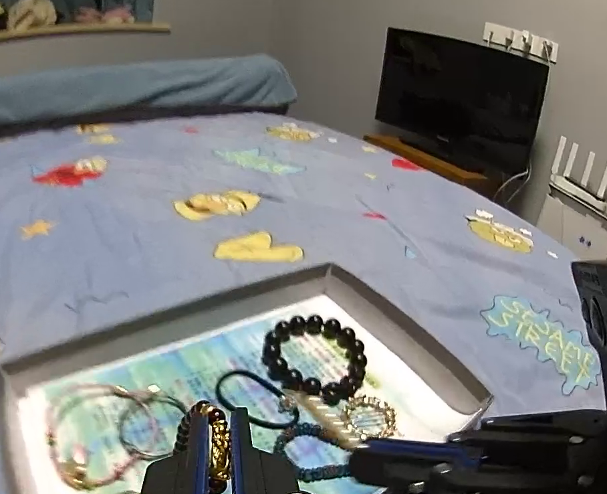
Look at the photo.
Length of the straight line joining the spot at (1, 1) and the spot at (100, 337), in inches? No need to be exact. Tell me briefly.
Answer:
It comes to 97 inches.
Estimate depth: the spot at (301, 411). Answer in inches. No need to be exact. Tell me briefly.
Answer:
Maybe 10 inches.
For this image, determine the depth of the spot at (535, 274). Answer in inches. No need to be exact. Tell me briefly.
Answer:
Roughly 22 inches from the viewpoint.
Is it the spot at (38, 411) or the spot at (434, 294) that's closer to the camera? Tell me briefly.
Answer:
The spot at (38, 411) is nearer the lens.
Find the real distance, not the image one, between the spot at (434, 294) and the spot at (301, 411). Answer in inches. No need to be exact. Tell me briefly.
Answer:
It comes to 9 inches.
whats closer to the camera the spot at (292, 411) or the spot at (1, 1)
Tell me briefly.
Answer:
The spot at (292, 411) is nearer.
